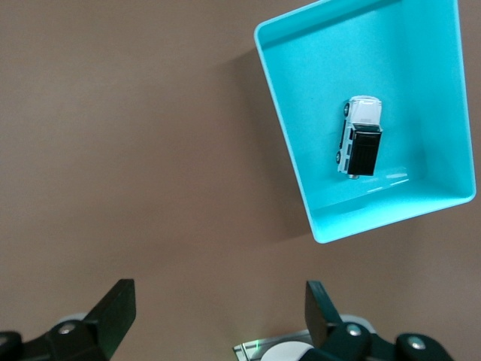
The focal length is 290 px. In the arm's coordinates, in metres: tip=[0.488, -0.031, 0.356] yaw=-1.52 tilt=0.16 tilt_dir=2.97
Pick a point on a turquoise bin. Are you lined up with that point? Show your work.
Turquoise bin: at (329, 52)
Going straight down, the gripper lands at: (241, 159)
Error right in the picture ≈ 0.142 m
Error up in the picture ≈ 0.171 m
Picture right, in the arm's axes = (cos(yaw), sin(yaw)) = (cos(-1.52), sin(-1.52)) = (0.051, -0.999)
Picture up, in the arm's axes = (-sin(yaw), cos(yaw)) = (0.999, 0.051)
Move = error right × picture right + error up × picture up = 0.142 × (0.051, -0.999) + 0.171 × (0.999, 0.051) = (0.178, -0.133) m
Goal = tip + move = (0.488, -0.031) + (0.178, -0.133) = (0.666, -0.164) m
Length of the move = √(0.178² + (-0.133)²) = 0.222 m
Lined up (within 0.02 m)? 0.222 ≥ 0.02, so no
